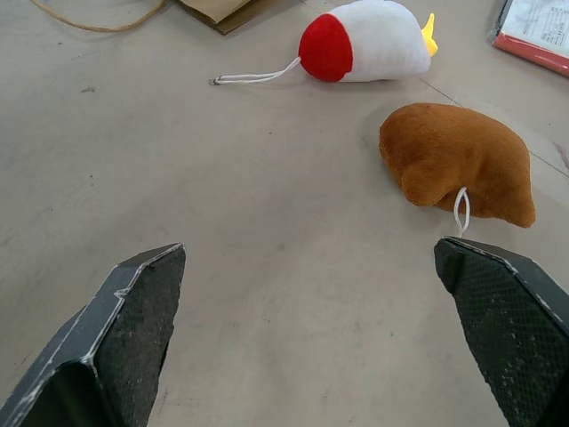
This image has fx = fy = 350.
What's the camera's distance to the white toy at (370, 40)?
=> Its depth is about 25.6 cm.
depth of the brown toy at (459, 164)
=> The depth is 20.7 cm.
How far away from the viewer does the surface at (564, 66) sit?
=> 32.7 cm, roughly.
Which is the far one, the surface at (499, 155) or the surface at (524, 54)?
=> Looks like the surface at (524, 54).
between the surface at (305, 32) and the surface at (473, 162) which is further from camera
=> The surface at (305, 32) is the farther one.
What's the depth of the surface at (84, 128) in this frame?
=> Depth: 22.6 cm.
